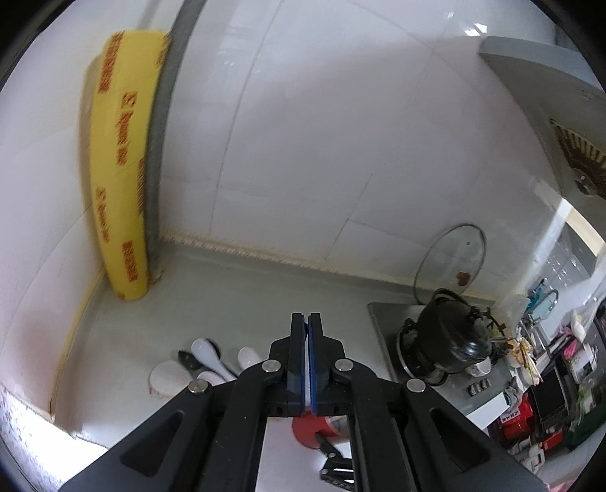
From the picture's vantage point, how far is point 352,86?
0.316 metres

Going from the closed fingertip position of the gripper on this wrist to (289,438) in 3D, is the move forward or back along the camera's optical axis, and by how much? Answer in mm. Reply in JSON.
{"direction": "forward", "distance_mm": 166}

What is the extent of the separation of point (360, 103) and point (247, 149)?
22.1 cm

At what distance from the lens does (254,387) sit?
68 millimetres

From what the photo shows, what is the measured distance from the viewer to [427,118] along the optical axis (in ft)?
1.161

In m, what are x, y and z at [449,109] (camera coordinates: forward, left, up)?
(0.336, -0.309, 0.315)

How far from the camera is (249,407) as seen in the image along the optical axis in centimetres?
5.8

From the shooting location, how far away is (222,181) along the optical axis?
1.369 feet

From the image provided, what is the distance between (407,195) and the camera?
47.7cm

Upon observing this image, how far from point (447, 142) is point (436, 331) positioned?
0.409 m

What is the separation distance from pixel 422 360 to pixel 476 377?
10.75 inches

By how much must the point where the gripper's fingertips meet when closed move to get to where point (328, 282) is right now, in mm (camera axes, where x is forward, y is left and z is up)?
(481, -73, -24)

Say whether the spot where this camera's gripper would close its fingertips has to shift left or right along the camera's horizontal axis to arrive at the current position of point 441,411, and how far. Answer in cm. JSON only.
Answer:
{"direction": "right", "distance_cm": 4.5}

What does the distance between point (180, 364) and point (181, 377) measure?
0.024 m

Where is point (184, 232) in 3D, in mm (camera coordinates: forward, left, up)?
(480, 265, 63)

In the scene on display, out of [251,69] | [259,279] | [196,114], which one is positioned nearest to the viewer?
[251,69]

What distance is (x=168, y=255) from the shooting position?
48.6 cm

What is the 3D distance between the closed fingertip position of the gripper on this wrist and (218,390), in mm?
68

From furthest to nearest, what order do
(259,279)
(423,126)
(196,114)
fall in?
(259,279) > (423,126) > (196,114)

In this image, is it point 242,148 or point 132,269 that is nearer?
point 132,269

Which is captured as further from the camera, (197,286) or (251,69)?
(197,286)

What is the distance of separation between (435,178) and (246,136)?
0.418m

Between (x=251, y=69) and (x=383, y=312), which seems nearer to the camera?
(x=251, y=69)

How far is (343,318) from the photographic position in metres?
0.540

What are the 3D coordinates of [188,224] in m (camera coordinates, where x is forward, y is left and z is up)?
(0.471, 0.250, 0.077)

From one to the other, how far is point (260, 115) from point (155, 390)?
48.9 centimetres

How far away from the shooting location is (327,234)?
533 mm
